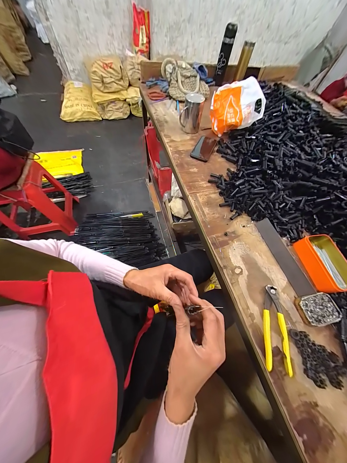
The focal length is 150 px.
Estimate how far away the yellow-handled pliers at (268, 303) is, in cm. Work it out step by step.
Opposite edges: (276, 288), (287, 374)
Real size across the view ≈ 19.7 cm
Size in the image = √((287 − 276)² + (374 − 288)²) = 87 px
Distance from the camera = focal length × real size / size in the image = 150 × 19.7 / 87 = 34.0 cm
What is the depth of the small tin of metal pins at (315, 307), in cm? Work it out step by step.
Opposite edges: (297, 309), (339, 309)
Real size across the view ≈ 10.0 cm
Size in the image = 339 − 297 = 42 px
Distance from the camera = focal length × real size / size in the image = 150 × 10.0 / 42 = 35.7 cm
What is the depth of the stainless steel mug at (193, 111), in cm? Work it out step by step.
Opposite edges: (195, 92), (187, 133)
Real size across the view ≈ 17.8 cm
Size in the image = √((195 − 187)² + (133 − 92)²) = 42 px
Distance from the camera = focal length × real size / size in the image = 150 × 17.8 / 42 = 63.6 cm
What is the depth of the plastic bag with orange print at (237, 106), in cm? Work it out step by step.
Opposite edges: (209, 116), (265, 97)
Real size across the view ≈ 24.2 cm
Size in the image = √((265 − 209)² + (116 − 97)²) = 59 px
Distance from the camera = focal length × real size / size in the image = 150 × 24.2 / 59 = 61.5 cm
